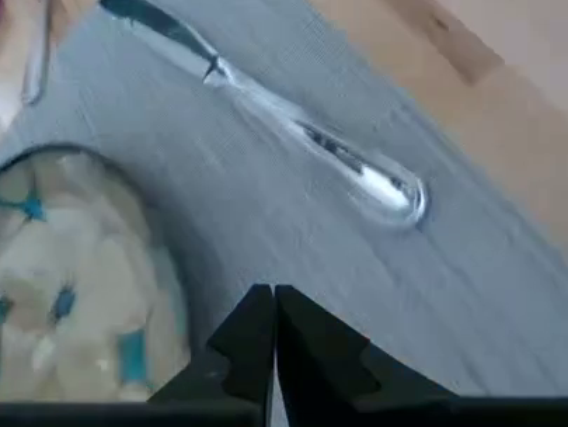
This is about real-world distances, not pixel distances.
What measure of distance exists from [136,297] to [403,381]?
0.16m

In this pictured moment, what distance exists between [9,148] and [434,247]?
0.27m

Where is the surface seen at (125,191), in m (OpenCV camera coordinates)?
(-0.070, -0.010, 0.196)

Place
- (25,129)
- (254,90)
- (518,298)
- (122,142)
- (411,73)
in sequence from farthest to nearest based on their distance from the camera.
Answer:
1. (25,129)
2. (122,142)
3. (254,90)
4. (411,73)
5. (518,298)

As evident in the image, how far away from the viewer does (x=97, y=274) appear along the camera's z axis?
214 mm

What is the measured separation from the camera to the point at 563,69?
145 mm

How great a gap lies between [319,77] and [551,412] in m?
0.16

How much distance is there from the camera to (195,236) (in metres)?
0.20

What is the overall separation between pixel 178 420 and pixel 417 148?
0.14 meters

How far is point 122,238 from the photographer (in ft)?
0.67

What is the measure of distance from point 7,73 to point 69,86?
0.08m

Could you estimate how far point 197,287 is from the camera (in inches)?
7.75

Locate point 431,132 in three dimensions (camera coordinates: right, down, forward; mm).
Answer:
(49, -27, 160)

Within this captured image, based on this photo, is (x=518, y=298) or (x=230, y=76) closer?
(x=518, y=298)

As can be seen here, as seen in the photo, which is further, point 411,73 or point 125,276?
point 125,276

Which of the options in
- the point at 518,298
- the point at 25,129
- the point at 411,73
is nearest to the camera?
the point at 518,298

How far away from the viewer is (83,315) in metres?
0.22

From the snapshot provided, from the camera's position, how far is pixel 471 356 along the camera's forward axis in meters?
0.14

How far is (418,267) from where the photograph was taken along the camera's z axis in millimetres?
155

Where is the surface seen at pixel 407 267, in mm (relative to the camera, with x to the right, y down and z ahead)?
(41, 18, 157)

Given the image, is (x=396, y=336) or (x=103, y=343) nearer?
(x=396, y=336)

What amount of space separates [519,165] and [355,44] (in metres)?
0.07

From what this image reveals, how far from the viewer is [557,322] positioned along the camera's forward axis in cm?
13.6
